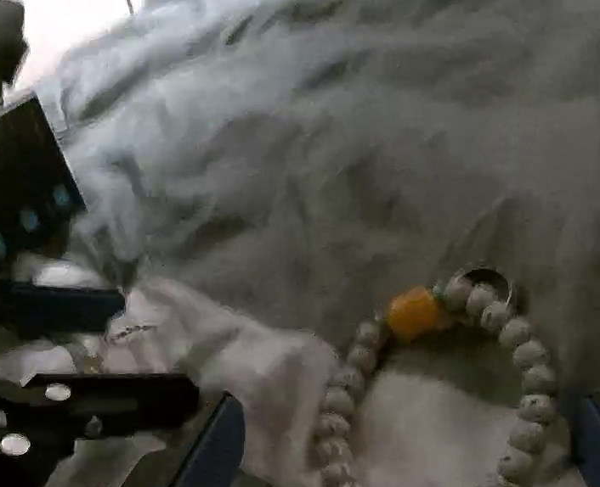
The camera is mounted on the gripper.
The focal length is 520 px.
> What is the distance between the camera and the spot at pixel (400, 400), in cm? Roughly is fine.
13 centimeters from the camera.
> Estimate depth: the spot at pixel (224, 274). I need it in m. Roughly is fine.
The depth is 0.19 meters.
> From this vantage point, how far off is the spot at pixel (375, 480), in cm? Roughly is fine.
Its depth is about 11 centimeters.
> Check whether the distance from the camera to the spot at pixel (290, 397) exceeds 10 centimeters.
yes
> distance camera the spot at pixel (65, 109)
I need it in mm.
About 418 millimeters.
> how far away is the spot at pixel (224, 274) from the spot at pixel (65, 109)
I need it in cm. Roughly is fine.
32 centimeters or so.
